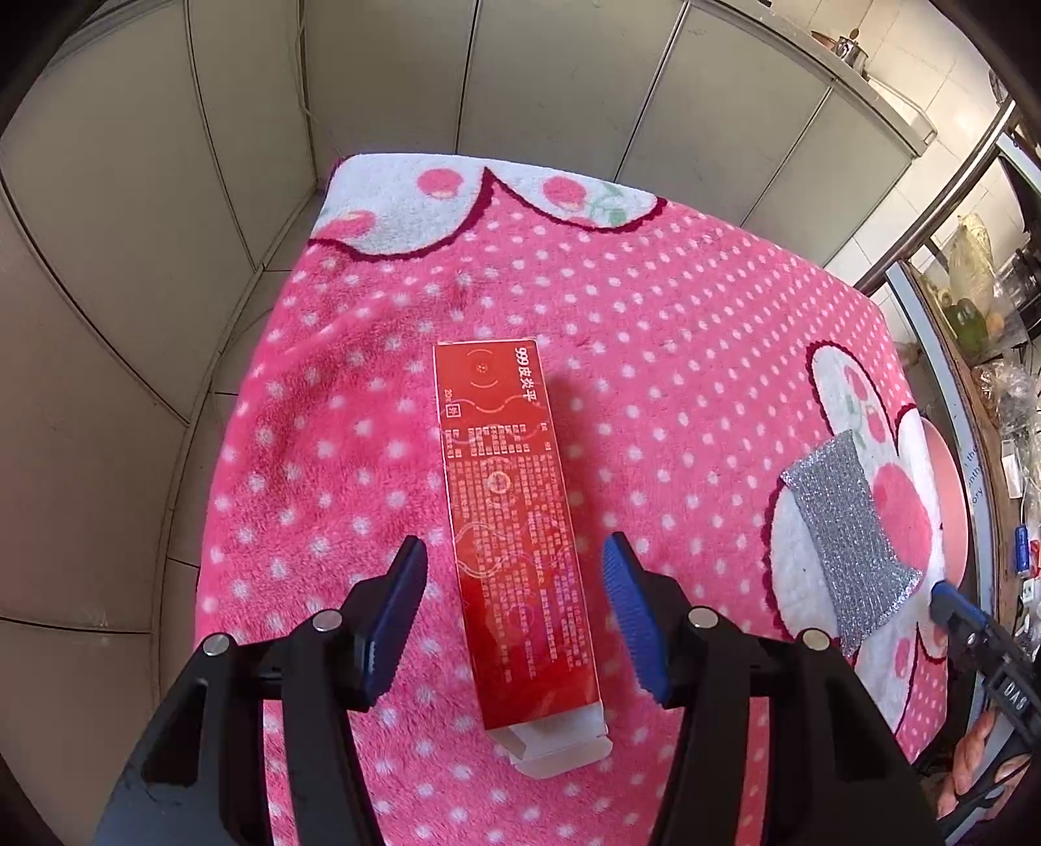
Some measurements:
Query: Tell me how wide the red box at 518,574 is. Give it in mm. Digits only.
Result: 38
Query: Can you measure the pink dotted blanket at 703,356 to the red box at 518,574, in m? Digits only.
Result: 0.160
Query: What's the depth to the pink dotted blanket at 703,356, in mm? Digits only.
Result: 204
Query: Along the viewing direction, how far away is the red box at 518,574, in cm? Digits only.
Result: 12.0
